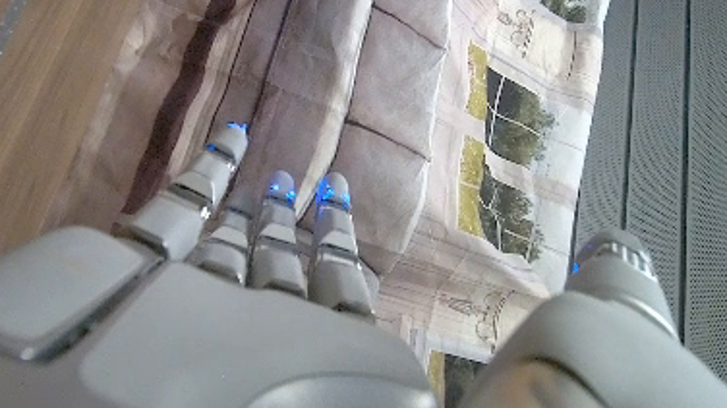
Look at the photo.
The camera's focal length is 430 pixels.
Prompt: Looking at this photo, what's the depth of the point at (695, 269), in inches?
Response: Estimated at 53.3 in.

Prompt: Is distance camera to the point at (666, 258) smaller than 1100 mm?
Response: no

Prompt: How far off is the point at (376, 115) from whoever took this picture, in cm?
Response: The camera is 61.6 cm from the point at (376, 115).

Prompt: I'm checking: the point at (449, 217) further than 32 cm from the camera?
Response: yes

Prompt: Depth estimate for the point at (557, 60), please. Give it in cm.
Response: 89.9 cm.

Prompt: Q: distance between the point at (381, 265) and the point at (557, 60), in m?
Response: Around 0.571 m.

